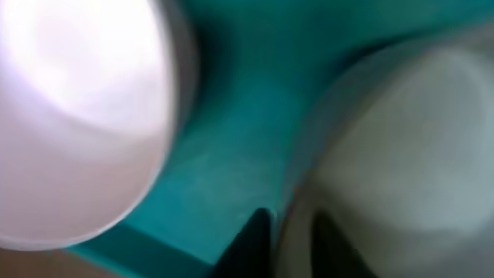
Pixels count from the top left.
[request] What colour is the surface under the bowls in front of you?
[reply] Teal
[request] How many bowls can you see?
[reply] You can see two bowls.
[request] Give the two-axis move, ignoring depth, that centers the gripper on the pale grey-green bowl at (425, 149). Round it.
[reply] right 2in / up 0in
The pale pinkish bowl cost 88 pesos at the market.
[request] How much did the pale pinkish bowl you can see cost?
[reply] 88 pesos
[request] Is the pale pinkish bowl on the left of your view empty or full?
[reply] Empty
